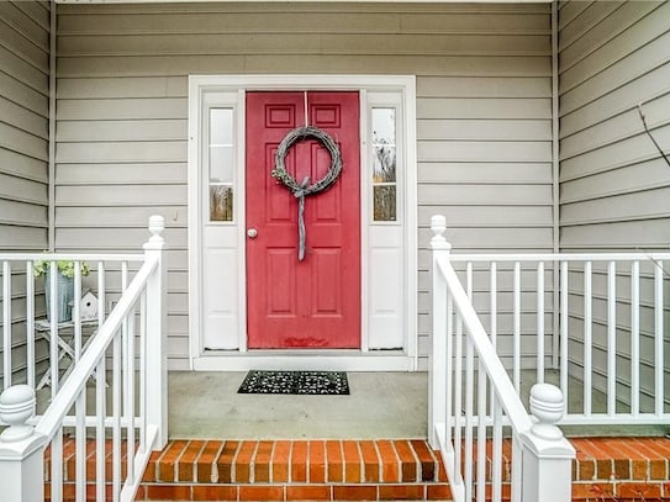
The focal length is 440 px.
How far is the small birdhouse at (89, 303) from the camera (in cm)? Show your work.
Opposite edges: (88, 290), (88, 320)
Actual span ≈ 18.1 cm
Span in the image = 320 - 290 = 30 px
Distance from the camera = focal length · actual span / span in the image = 440 · 18.1 / 30 = 265.5 cm
